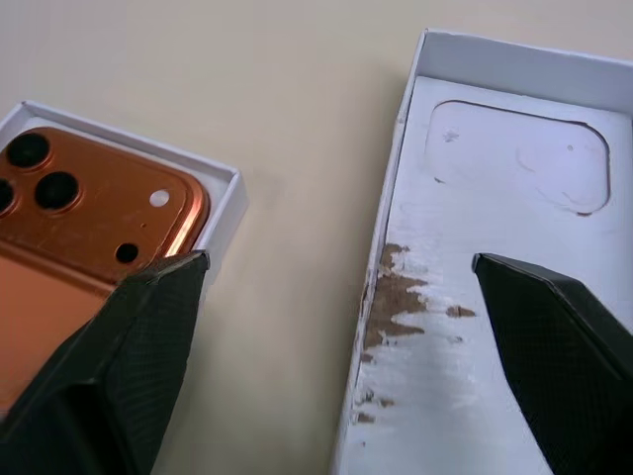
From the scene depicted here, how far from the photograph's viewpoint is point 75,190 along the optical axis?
0.440 ft

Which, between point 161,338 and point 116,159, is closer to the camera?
point 161,338

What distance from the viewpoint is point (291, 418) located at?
0.390ft

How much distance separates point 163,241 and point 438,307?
9.3cm

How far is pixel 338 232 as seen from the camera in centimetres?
14.7

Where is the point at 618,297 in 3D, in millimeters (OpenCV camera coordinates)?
(106, 22, 134)

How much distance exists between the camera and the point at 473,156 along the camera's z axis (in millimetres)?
161

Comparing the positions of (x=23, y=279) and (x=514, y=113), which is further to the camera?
(x=514, y=113)

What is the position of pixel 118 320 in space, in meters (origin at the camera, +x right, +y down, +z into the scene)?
(-0.031, 0.014, 0.062)

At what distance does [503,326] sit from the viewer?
0.088 meters

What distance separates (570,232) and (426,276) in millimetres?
61

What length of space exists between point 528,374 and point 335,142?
0.116 meters

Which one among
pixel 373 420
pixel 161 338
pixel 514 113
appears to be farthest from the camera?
pixel 514 113

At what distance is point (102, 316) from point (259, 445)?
7.4cm

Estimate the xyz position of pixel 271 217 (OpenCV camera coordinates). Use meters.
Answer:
(-0.016, -0.007, 0.150)

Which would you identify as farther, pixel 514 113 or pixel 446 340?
pixel 514 113

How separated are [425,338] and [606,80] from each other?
0.433 ft

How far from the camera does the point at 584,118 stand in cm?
16.9

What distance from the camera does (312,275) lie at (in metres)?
0.139

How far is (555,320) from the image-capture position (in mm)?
69

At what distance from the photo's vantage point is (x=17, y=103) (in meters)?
0.180

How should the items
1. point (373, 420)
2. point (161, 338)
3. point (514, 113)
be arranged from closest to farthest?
point (161, 338) < point (373, 420) < point (514, 113)

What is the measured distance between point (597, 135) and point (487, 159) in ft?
0.174
